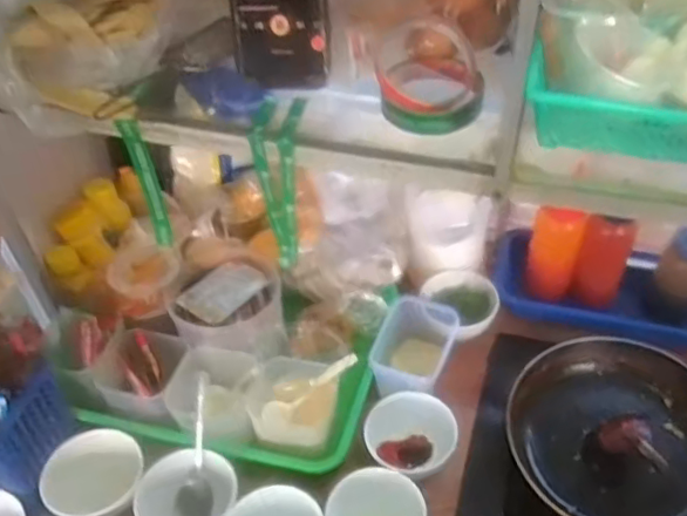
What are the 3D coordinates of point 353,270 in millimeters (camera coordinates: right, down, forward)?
(13, 15, 819)

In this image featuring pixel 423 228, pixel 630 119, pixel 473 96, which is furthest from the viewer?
pixel 423 228

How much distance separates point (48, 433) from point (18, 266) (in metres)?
0.188

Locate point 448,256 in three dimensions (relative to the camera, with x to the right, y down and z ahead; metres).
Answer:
(0.131, -0.002, 0.850)

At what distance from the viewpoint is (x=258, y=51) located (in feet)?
1.853

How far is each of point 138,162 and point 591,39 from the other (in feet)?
1.248

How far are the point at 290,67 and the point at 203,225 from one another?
0.261 m

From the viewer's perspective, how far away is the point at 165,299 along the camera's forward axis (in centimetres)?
77.7

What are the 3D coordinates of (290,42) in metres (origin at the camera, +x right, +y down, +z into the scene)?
(-0.041, -0.169, 0.561)

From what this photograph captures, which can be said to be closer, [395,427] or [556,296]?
[395,427]

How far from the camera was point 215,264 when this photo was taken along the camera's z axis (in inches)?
31.94

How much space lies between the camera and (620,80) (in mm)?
483

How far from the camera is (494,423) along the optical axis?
2.443ft

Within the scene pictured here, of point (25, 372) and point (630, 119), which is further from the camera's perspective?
point (25, 372)

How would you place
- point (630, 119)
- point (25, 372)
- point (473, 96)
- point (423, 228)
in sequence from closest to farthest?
1. point (630, 119)
2. point (473, 96)
3. point (25, 372)
4. point (423, 228)

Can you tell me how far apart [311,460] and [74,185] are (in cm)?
42.8

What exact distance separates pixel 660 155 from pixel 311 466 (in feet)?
1.437

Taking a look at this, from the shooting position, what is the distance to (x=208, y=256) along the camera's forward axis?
2.641 ft

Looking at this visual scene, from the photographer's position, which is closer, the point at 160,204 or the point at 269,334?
the point at 160,204

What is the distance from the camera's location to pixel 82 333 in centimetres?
73.5

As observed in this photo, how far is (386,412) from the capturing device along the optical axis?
28.57 inches

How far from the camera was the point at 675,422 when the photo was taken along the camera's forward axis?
2.381 feet

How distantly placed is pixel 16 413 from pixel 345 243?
38.1cm
